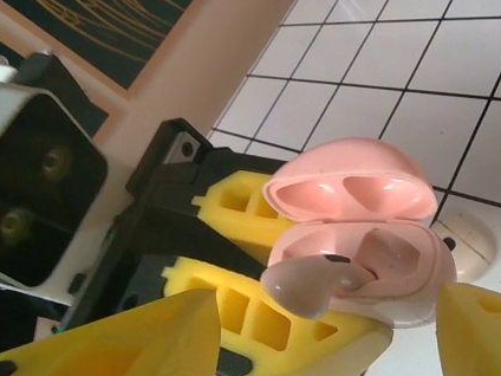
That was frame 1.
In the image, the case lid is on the right.
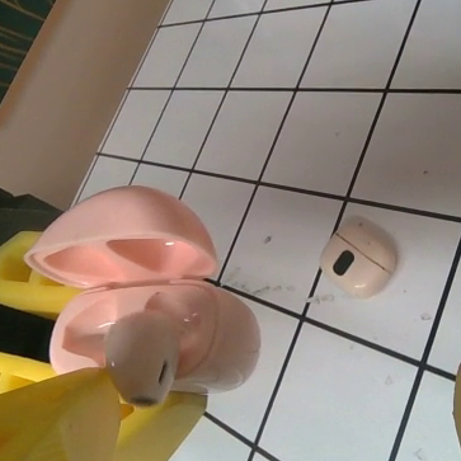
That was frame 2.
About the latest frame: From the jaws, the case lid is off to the left as seen in the photo.
